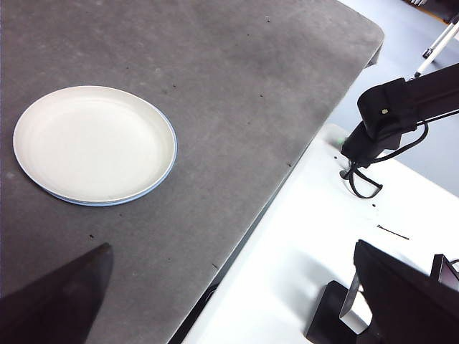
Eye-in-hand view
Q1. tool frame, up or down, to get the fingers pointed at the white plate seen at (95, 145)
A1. down

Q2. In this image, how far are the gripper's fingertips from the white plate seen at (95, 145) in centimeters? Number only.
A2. 41.7

